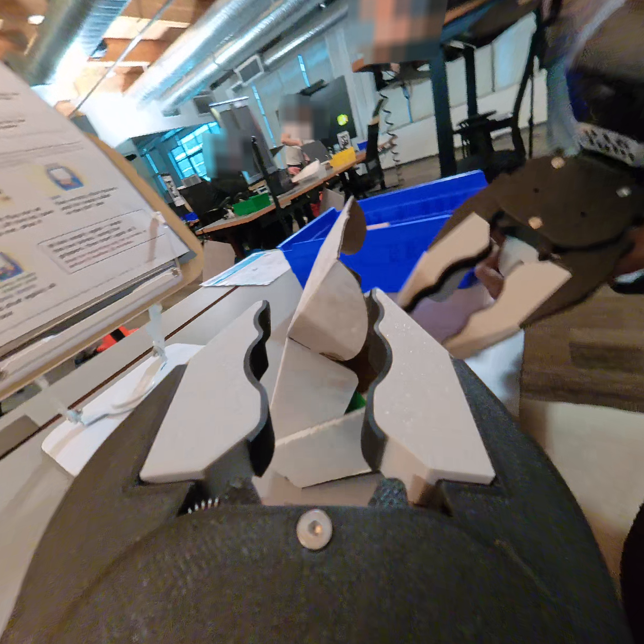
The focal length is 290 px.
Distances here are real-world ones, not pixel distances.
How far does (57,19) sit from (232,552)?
4769mm

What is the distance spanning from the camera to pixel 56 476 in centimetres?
33.0

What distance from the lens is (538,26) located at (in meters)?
1.490

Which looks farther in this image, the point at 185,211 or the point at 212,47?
the point at 212,47

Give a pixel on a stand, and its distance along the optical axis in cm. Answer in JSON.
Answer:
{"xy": [45, 225], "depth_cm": 31.2}

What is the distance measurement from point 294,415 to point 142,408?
109 mm

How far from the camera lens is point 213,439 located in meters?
0.068

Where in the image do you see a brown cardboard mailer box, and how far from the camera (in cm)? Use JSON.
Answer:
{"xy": [311, 396], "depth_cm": 16.8}

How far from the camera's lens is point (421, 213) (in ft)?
1.790

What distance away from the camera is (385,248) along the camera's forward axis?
403 millimetres

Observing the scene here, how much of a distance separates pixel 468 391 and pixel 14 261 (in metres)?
0.403

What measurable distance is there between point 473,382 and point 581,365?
134.4 cm

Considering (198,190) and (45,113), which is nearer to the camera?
(45,113)

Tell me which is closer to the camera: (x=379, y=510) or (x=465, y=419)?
(x=379, y=510)

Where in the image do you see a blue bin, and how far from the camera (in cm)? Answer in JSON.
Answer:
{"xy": [387, 251], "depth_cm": 40.5}

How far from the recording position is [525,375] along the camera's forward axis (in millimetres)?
1110

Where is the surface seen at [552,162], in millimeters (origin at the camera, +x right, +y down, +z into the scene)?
(147, -102, 191)

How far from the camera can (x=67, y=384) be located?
54.7 cm

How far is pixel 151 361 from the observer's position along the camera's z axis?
50.8cm

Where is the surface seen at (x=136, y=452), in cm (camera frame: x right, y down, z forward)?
(-4.2, 2.9, 6.5)

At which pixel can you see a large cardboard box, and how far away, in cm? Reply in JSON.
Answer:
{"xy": [596, 452], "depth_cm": 24.7}
